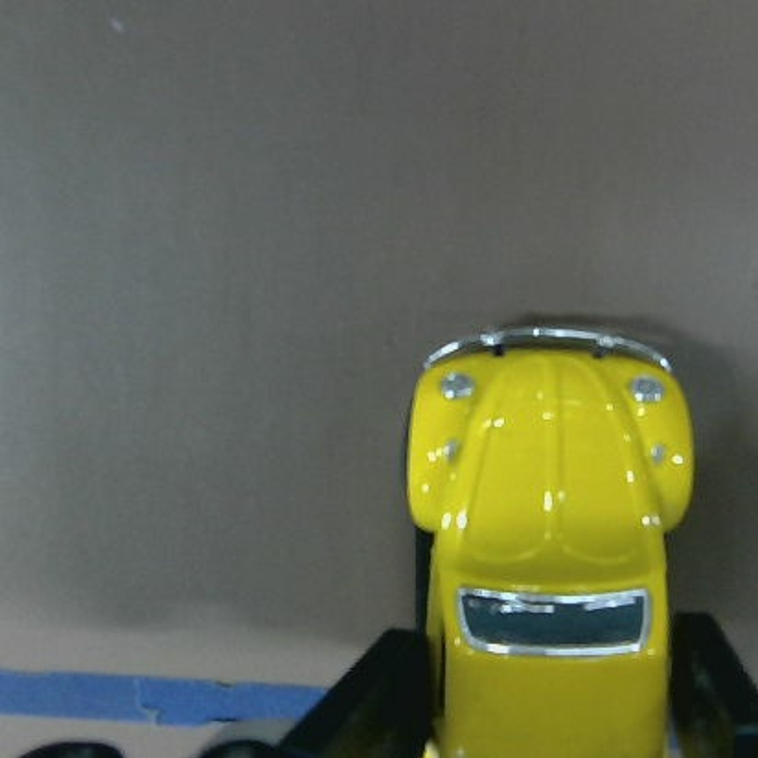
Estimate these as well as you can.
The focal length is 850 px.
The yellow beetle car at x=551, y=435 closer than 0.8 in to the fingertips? No.
